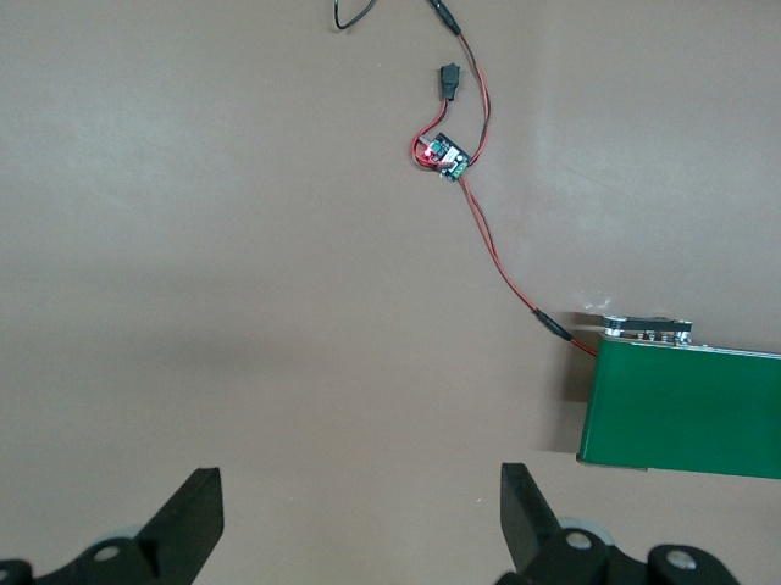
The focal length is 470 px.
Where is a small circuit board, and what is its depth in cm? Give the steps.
Pixel: (443, 151)
Endpoints: (430, 140), (461, 171)
Span in pixels = √((461 - 430)² + (171 - 140)²) = 44 px
Actual span ≈ 5.1 cm
Depth = focal length × actual span / span in pixels = 470 × 5.1 / 44 = 54.5 cm
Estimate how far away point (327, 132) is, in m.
0.552
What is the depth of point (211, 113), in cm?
54.6
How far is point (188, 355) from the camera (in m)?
0.594
